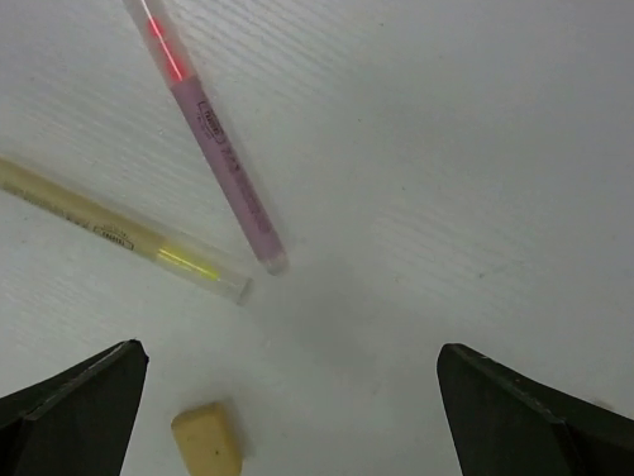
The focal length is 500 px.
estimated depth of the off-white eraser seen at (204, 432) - 22 centimetres
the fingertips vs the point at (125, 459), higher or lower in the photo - higher
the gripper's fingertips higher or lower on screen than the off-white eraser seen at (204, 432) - higher
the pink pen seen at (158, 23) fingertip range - 14 centimetres
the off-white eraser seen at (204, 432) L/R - left
